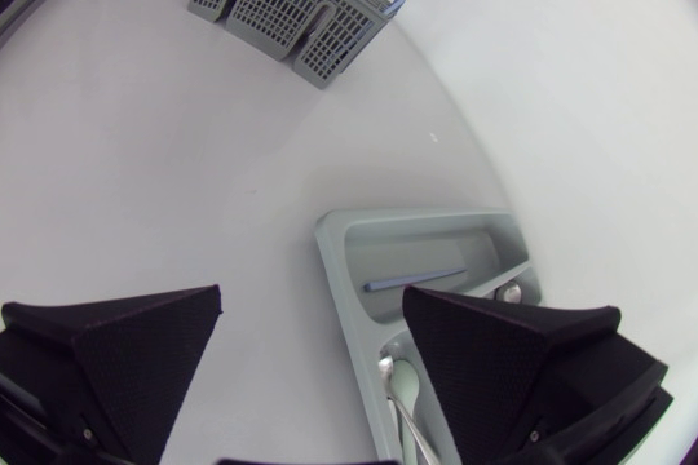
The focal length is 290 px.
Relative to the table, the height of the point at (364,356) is 3 cm.
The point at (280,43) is 2 cm above the table.
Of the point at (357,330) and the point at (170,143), the point at (357,330) is higher.
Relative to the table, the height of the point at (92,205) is 0 cm.
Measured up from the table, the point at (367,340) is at 3 cm.
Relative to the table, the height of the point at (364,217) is 4 cm.
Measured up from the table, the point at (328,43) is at 5 cm.
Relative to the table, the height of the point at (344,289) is 3 cm.
